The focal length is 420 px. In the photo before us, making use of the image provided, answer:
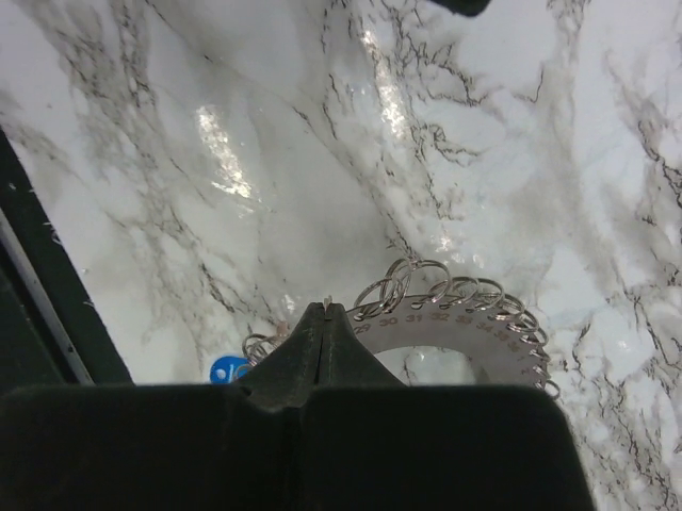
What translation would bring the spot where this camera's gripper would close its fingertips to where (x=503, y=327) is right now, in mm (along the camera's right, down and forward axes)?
(72, 9, 23)

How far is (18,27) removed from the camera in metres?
0.20

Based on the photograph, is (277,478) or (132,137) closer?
(277,478)

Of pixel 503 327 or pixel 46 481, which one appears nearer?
pixel 46 481

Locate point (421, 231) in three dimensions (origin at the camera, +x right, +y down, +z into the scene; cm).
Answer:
(3.9, -1.3, 21.2)

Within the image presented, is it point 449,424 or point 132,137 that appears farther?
point 132,137

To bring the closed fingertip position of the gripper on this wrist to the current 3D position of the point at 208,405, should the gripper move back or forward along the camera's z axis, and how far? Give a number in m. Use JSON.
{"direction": "back", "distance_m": 0.115}

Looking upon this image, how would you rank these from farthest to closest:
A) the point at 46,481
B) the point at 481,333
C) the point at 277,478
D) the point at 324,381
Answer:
the point at 481,333, the point at 324,381, the point at 277,478, the point at 46,481

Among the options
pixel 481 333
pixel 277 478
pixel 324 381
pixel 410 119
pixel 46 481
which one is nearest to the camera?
pixel 46 481

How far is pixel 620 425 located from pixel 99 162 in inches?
12.30

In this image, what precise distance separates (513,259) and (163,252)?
0.18 meters

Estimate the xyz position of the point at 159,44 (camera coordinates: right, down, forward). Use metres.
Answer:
(-0.088, -0.102, 0.198)

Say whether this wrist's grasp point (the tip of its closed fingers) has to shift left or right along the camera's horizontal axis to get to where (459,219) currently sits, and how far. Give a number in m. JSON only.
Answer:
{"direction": "right", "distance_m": 0.064}

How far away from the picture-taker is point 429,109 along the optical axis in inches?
7.85

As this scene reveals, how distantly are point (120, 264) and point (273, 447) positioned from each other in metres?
0.21

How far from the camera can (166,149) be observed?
0.21 m

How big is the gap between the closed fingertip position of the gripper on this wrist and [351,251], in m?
0.07

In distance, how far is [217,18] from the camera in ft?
0.64

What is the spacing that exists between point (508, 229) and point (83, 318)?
234mm

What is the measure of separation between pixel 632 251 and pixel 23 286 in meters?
0.33

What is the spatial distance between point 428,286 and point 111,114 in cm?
18.2

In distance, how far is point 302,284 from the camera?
0.721ft

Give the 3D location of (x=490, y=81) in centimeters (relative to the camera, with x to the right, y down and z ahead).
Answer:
(6.9, -8.3, 19.6)

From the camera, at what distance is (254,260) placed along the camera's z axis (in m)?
0.22

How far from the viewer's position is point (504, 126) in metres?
0.20

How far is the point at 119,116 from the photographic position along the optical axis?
206 millimetres

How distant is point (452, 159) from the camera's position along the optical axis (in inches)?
8.02
